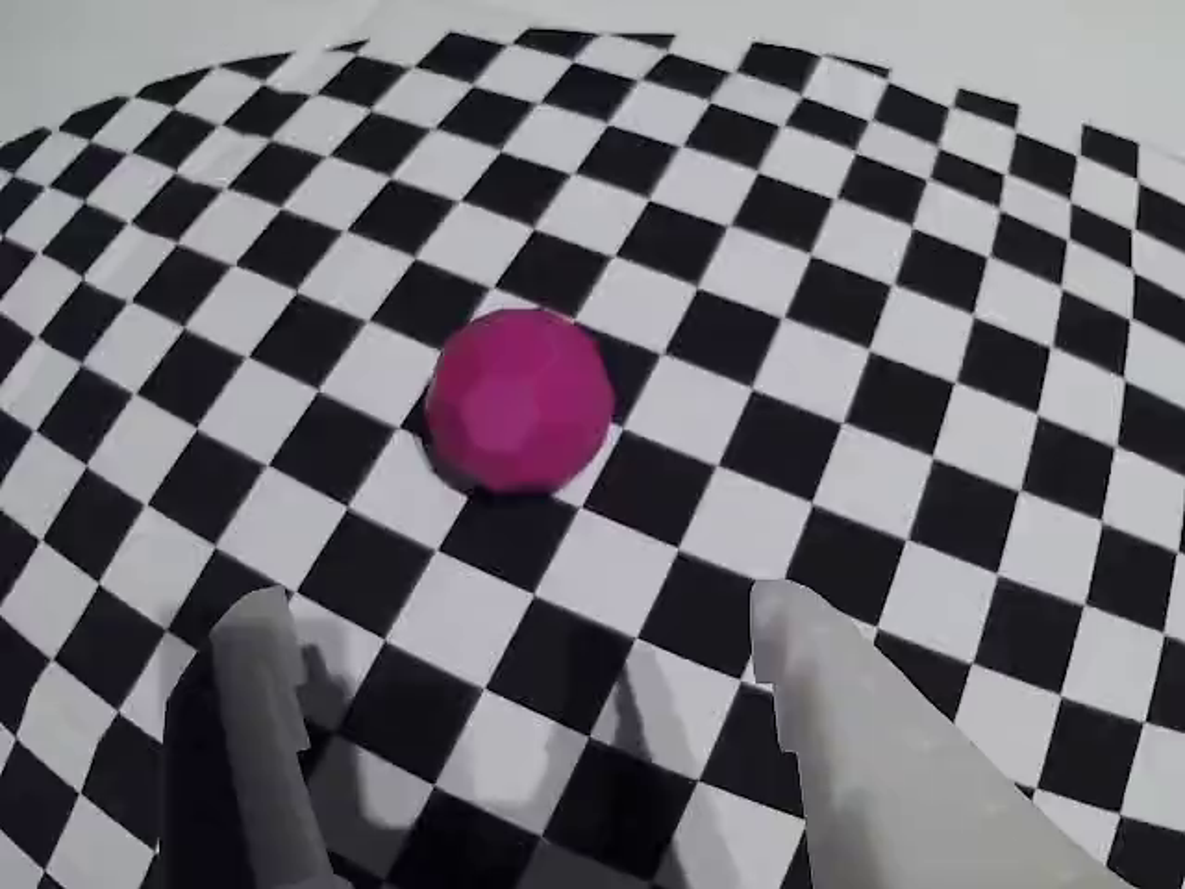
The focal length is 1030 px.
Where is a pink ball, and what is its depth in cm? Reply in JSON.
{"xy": [521, 397], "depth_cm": 16.9}
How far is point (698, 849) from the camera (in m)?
0.158
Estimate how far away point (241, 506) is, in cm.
18.6
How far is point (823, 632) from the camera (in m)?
0.101
